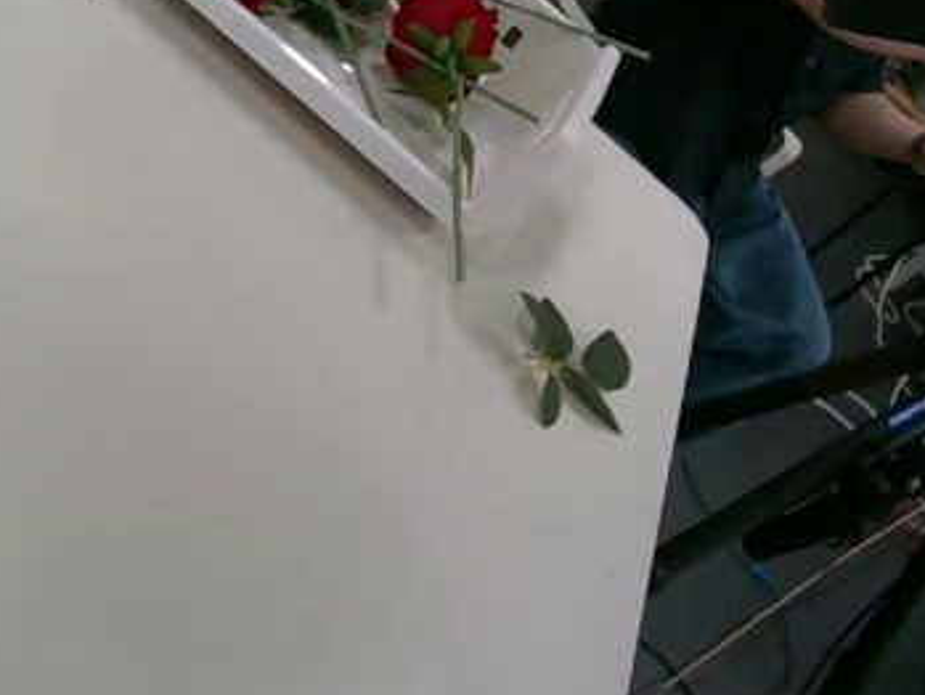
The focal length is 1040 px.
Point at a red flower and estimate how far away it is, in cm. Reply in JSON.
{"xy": [443, 9], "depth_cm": 83.1}
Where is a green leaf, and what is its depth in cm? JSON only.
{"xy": [608, 362], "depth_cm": 75.6}
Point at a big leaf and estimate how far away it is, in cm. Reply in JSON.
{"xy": [549, 332], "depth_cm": 73.4}
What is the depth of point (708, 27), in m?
1.333
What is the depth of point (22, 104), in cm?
59.5
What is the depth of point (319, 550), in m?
0.496
